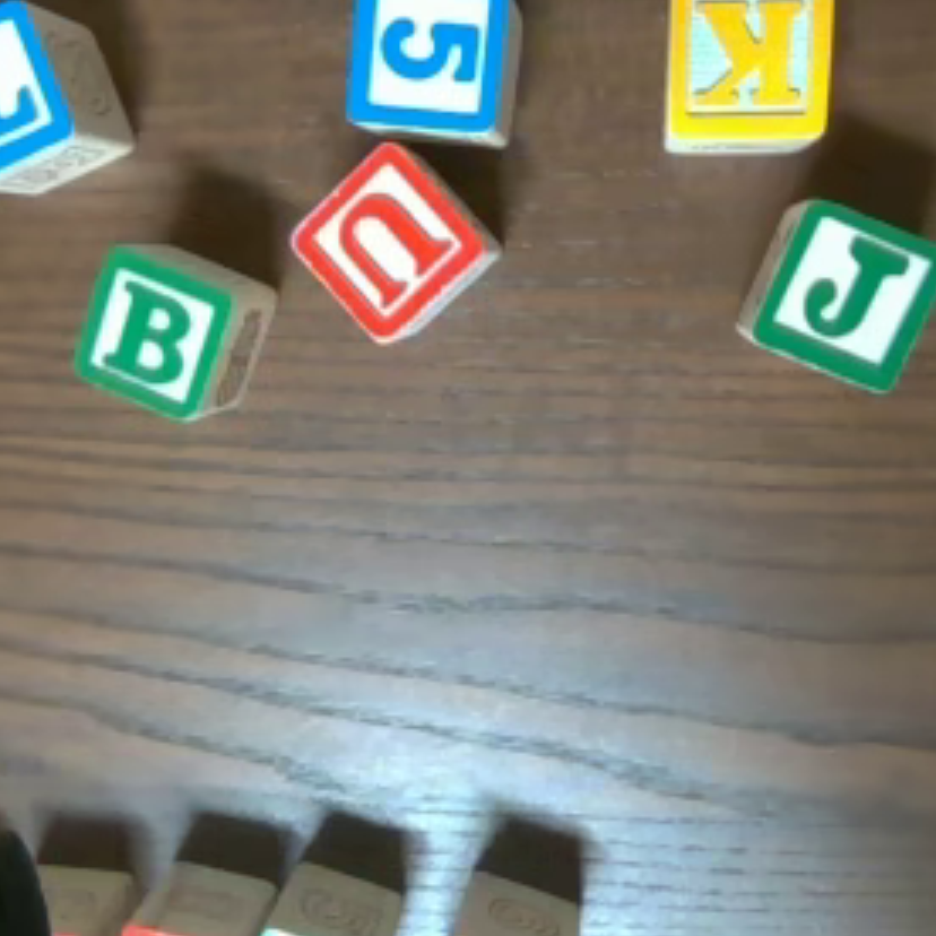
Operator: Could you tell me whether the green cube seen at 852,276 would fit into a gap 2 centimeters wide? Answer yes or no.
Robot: No
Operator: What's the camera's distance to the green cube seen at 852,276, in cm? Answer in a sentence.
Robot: Relative to the camera, the green cube seen at 852,276 sits at a depth of 21.3 centimeters.
